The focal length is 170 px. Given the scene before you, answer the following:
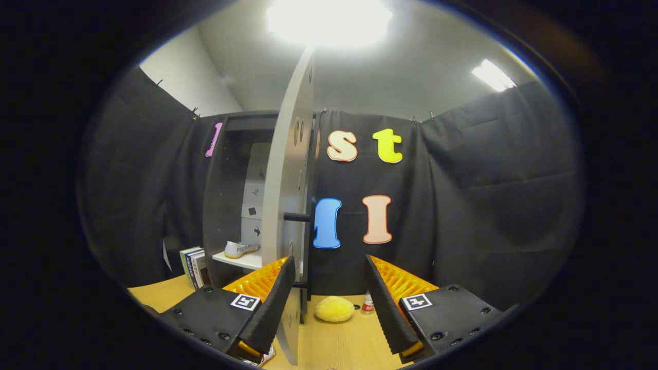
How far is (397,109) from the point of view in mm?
2152

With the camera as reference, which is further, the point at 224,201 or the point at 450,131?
the point at 450,131

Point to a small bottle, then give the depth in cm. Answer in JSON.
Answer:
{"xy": [367, 304], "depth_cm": 49.3}

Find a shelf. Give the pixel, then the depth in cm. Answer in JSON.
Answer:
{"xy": [241, 260], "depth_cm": 48.6}

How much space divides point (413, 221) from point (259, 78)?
2718mm

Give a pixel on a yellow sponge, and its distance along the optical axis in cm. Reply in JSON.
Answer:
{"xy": [333, 309], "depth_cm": 48.2}

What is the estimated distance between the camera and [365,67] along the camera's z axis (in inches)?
58.08

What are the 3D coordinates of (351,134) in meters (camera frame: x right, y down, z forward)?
(0.110, -0.393, 0.960)

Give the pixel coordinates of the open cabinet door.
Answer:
(290, 195)

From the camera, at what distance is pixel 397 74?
1.484m

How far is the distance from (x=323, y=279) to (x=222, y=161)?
825 mm

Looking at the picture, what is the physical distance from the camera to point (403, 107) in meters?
2.086

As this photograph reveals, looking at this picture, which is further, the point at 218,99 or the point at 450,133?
the point at 218,99

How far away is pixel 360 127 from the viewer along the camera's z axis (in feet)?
3.174

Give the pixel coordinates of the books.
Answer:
(197,265)

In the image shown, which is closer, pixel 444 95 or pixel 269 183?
pixel 269 183

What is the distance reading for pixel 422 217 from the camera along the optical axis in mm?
813

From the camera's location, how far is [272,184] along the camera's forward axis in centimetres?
14.2

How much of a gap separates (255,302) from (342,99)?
2.636 m

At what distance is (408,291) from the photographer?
80mm

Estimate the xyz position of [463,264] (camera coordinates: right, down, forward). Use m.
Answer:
(0.671, 0.429, 0.589)

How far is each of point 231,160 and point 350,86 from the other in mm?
2043
